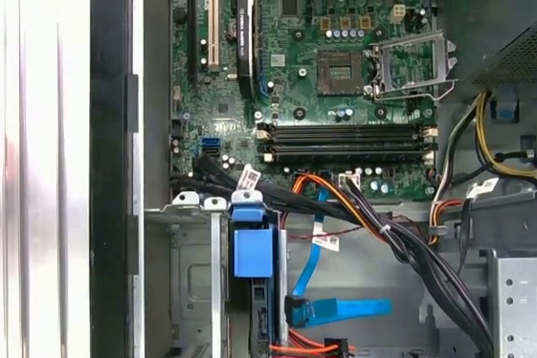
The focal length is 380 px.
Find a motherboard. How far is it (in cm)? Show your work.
Position in the image: (279, 80)
Opposite edges: (172, 100), (435, 100)
Size in pixels = 435 - 172 = 263 px
Actual size ~ 24.2 cm
Distance from the camera = focal length * actual size / size in pixels = 380 * 24.2 / 263 = 35.0 cm
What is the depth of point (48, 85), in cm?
37.9
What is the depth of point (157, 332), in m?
0.301
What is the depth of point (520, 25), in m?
0.244
